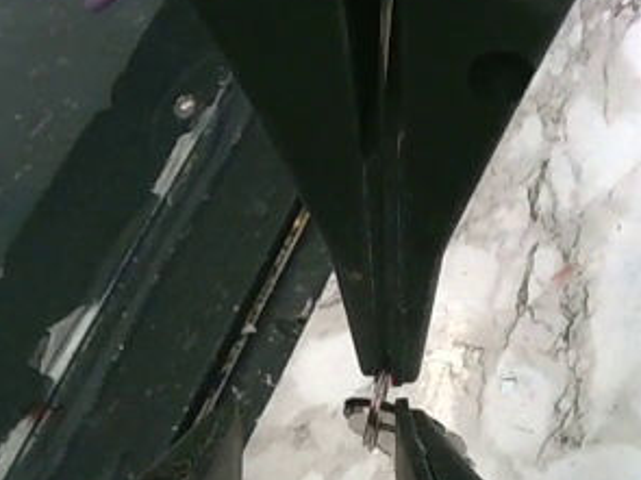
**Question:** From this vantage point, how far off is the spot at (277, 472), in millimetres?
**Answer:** 319 millimetres

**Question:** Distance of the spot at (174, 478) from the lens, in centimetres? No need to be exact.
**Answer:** 11 centimetres

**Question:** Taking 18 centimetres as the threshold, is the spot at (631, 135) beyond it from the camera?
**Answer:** Yes

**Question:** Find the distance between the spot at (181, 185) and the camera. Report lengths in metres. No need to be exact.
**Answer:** 0.40 metres

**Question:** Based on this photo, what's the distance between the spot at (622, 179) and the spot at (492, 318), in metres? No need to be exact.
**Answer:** 0.08 metres

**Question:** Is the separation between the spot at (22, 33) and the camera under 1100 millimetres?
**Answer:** Yes

